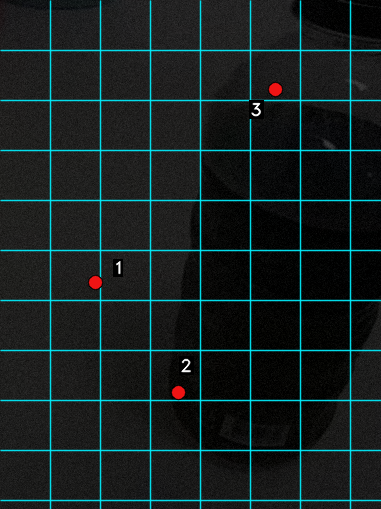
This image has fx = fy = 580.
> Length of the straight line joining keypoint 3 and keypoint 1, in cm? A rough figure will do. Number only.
17
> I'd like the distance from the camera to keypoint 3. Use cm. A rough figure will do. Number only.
15
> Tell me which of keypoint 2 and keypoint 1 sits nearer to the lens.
keypoint 2
